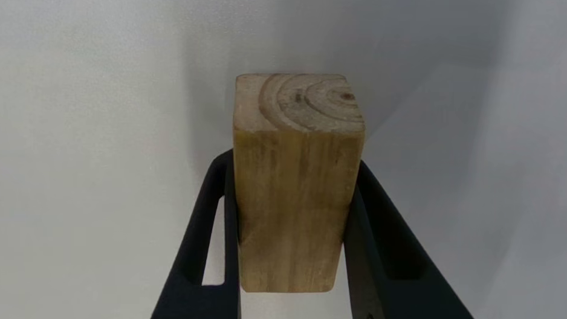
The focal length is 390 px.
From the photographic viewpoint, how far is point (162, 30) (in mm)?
112

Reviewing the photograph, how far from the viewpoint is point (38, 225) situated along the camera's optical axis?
15.0 cm

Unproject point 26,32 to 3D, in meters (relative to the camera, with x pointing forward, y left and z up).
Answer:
(0.113, 0.076, 0.038)

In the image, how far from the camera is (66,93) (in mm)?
122

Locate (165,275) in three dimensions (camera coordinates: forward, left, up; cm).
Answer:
(16.0, 5.0, -4.9)

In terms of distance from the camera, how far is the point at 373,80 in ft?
0.381

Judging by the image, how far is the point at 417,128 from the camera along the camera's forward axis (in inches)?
4.83

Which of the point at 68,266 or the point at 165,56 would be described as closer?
the point at 165,56

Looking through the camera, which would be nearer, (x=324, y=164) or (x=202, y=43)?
(x=324, y=164)

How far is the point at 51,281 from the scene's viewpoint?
0.547ft

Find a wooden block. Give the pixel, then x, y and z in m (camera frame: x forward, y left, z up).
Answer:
[297,180], at (0.093, -0.003, -0.005)

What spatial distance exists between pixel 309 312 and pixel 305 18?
0.392 ft

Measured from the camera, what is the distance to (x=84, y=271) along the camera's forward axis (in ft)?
0.532

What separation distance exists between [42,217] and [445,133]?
151 mm

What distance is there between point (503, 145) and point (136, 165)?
0.120m

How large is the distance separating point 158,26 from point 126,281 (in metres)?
0.111

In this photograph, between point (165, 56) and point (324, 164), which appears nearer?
point (324, 164)

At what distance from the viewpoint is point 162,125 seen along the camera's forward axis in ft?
0.414
